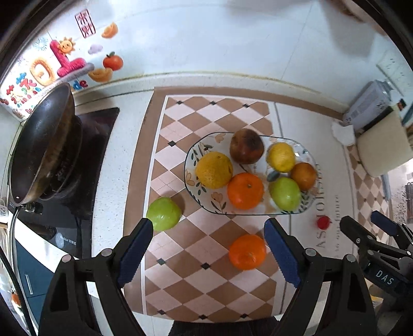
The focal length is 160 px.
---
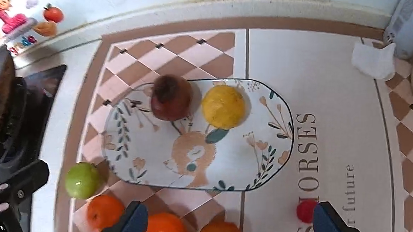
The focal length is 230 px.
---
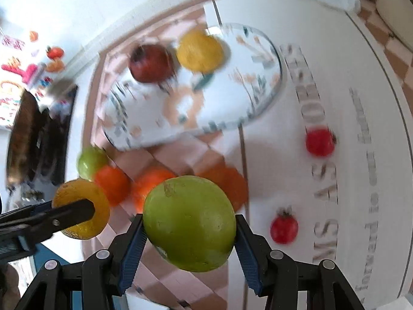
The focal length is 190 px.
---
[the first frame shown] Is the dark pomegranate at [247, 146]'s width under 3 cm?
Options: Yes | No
No

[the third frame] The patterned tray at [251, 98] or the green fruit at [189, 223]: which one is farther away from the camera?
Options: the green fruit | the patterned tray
the patterned tray

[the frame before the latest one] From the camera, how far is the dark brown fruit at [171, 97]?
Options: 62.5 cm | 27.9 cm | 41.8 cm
27.9 cm

